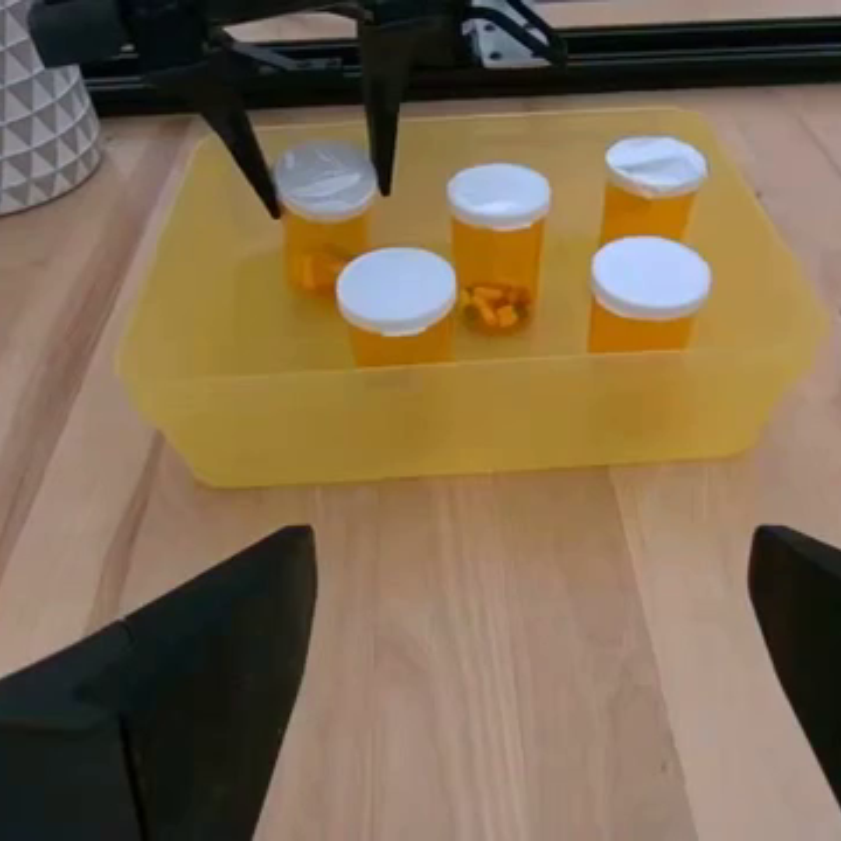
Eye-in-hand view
| the bottle at pixel x=650, y=272 offset left or right of the fingertips | 6cm right. |
| fingertip-to-yellow bin at pixel x=276, y=416 lateral offset | 8cm left. |
| gripper approach offset of the bottle at pixel x=650, y=272 | 19cm. |
| fingertip plane to the yellow bin at pixel x=276, y=416 | 16cm. |
